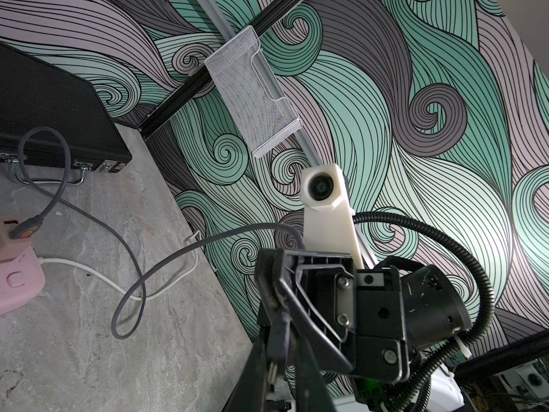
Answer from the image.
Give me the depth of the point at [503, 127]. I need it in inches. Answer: roughly 22.3 in
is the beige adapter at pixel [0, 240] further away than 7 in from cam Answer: yes
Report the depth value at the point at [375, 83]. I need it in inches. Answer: roughly 24.9 in
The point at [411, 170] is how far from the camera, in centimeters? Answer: roughly 62.0 cm
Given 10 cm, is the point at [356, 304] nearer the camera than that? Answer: no
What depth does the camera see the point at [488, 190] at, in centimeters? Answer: roughly 57.8 cm
